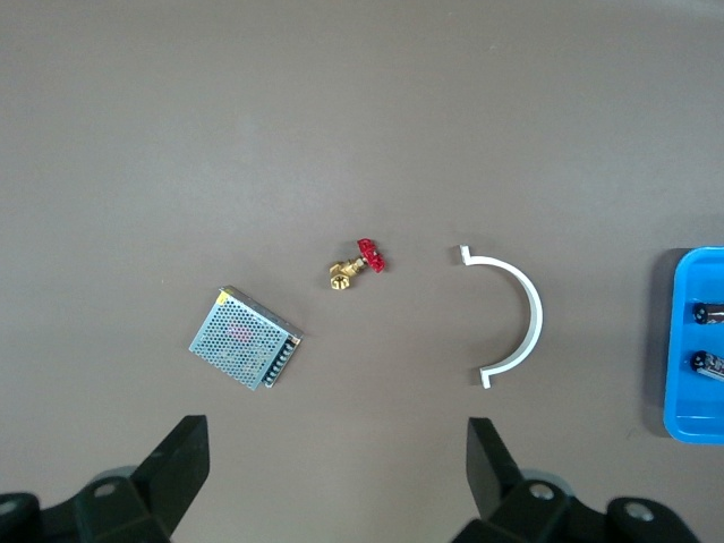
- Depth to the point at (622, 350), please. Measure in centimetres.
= 60.4
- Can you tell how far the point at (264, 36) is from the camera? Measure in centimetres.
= 59.8
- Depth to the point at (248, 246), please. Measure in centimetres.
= 62.8
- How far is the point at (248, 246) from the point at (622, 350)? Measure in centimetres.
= 54.5
